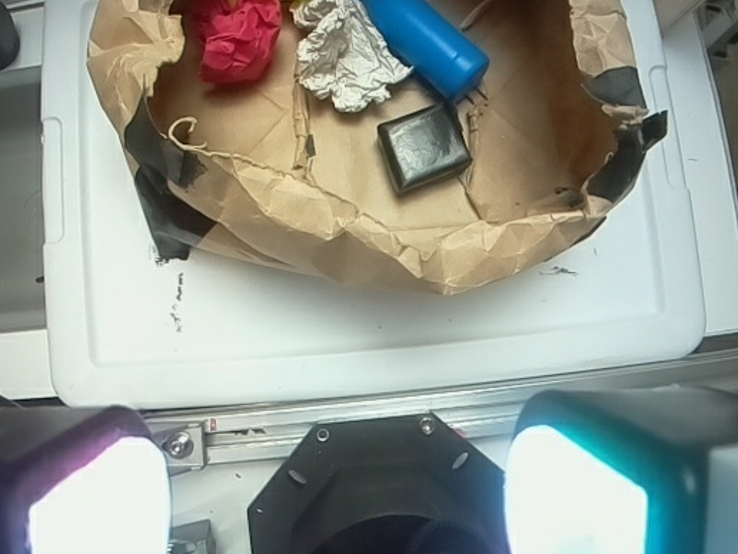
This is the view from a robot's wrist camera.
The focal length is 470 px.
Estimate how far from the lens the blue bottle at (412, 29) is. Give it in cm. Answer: roughly 28 cm
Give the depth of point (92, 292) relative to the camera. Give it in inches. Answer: roughly 11 in
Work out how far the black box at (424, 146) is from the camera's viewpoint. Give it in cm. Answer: roughly 28 cm
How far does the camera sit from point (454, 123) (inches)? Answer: roughly 11 in
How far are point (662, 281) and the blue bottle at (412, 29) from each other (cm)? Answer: roughly 22 cm
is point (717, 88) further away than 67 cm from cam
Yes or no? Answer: no
